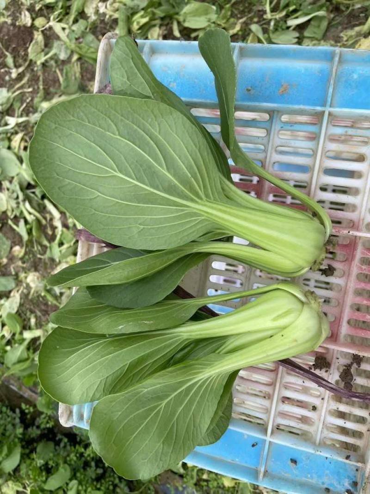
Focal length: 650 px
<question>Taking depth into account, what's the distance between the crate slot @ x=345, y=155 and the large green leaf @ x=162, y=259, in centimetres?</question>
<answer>23 centimeters.</answer>
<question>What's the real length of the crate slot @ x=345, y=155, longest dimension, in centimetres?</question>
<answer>4 centimeters.</answer>
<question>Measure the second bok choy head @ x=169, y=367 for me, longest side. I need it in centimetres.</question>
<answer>22 centimeters.</answer>
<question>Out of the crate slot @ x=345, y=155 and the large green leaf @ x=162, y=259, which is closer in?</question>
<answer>The large green leaf.</answer>
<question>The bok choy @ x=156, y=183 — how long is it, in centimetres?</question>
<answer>23 centimeters.</answer>
